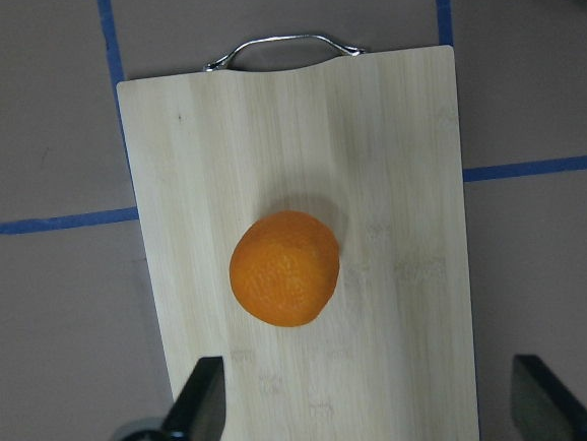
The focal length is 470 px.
Would the orange near <285, 258> go between two walls 17 cm apart? Yes or no?
Answer: Yes.
